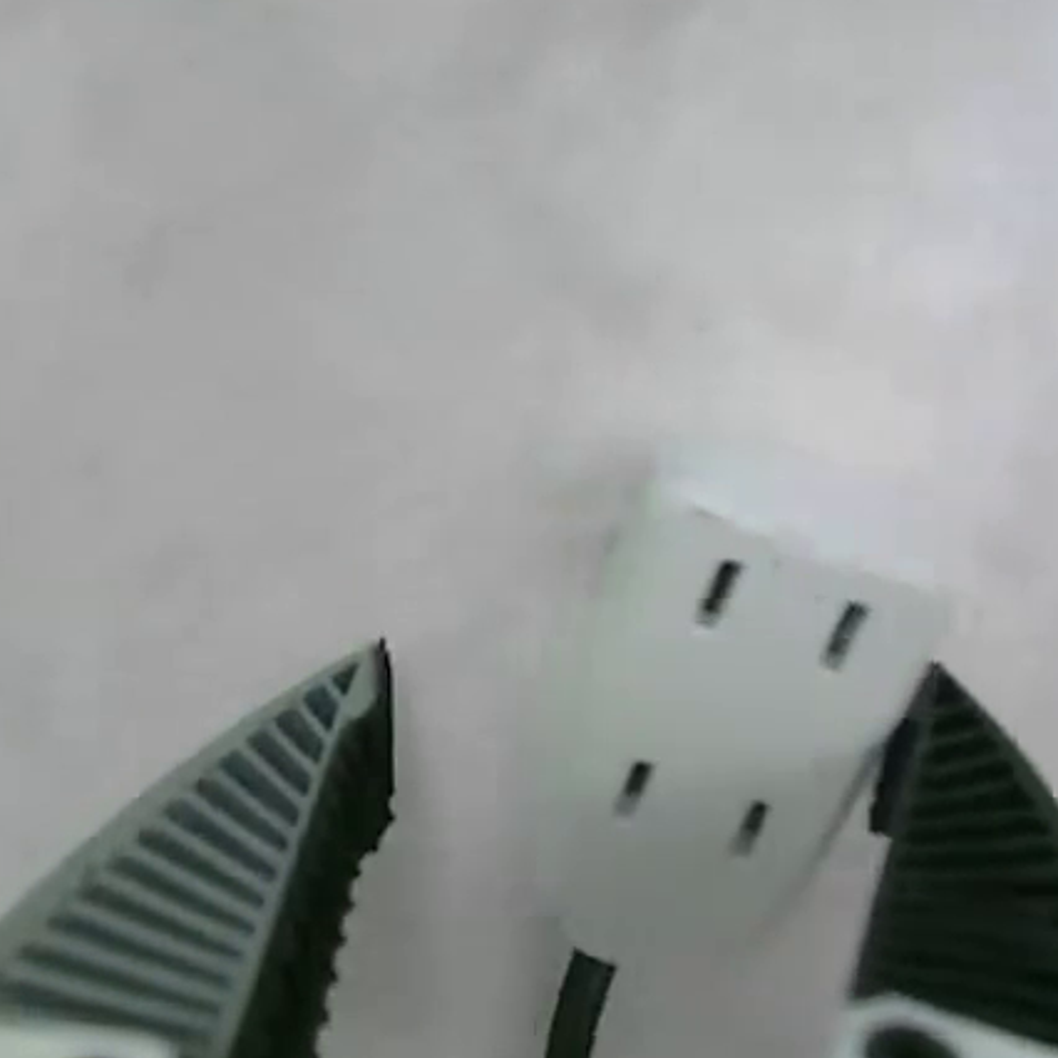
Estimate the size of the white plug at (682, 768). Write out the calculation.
True size: about 5.8 cm
Opposite edges: (586, 950), (838, 477)
Size in the image = sqrt((838 - 586)^2 + (950 - 477)^2) = 536 px
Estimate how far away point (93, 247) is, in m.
0.106
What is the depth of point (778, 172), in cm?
10.3
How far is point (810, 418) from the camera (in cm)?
11.0
